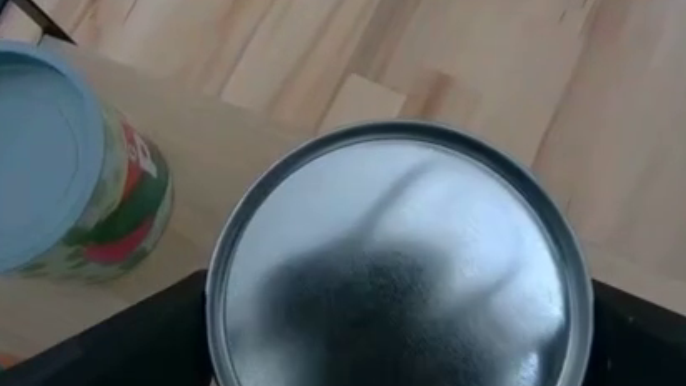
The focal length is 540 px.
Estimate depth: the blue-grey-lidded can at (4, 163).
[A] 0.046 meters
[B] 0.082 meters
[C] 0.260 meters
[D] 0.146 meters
[D] 0.146 meters
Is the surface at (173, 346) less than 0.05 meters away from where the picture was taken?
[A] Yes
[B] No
[B] No
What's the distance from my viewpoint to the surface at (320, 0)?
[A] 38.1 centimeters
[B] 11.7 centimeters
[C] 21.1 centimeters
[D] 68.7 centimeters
[A] 38.1 centimeters
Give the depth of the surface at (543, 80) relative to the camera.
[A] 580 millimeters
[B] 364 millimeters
[B] 364 millimeters
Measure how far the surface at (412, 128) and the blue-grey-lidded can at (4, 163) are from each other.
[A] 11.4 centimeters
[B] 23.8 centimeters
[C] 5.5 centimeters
[A] 11.4 centimeters
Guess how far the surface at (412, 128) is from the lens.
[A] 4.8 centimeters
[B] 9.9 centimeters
[B] 9.9 centimeters
